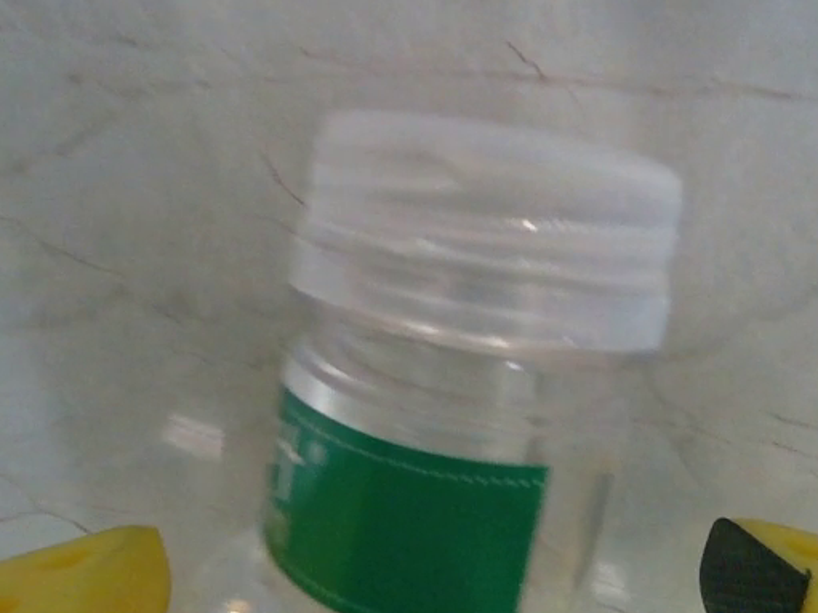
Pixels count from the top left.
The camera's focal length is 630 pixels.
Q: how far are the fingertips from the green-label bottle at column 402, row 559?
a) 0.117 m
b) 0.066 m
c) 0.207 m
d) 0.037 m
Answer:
d
